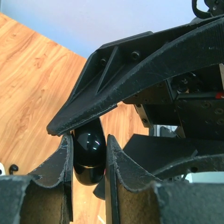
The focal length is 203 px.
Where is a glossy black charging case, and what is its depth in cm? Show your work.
Location: (88, 156)
Endpoints: (87, 123), (91, 185)
Size in the image = sqrt((91 - 87)^2 + (185 - 123)^2) = 62 px
Physical size: about 4.1 cm
Depth = focal length * physical size / size in the image = 203 * 4.1 / 62 = 13.4 cm
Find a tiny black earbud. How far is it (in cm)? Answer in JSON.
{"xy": [13, 167], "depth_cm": 41.9}
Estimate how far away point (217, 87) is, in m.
0.143
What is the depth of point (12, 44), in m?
0.656
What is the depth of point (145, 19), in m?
0.701
